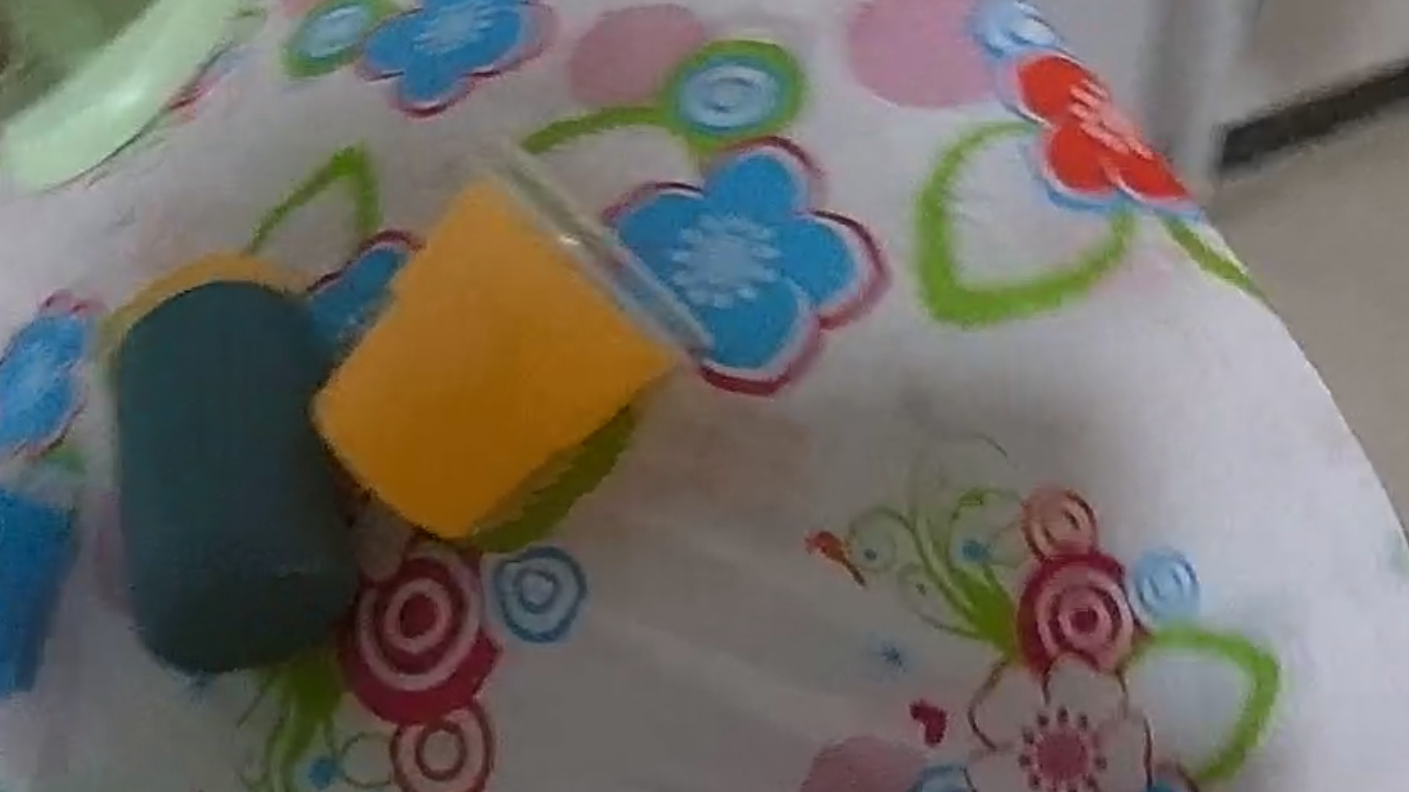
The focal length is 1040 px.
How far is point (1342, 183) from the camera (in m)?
0.998
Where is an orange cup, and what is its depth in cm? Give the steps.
Pixel: (517, 333)
Edges: (399, 275), (575, 446)
Apparent span = √((575 - 399)² + (446 - 275)²) = 245 px
Real span ≈ 5.8 cm
Distance from the camera = focal length × real span / apparent span = 1040 × 5.8 / 245 = 24.6 cm
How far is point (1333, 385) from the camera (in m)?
0.938
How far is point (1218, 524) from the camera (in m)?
0.217
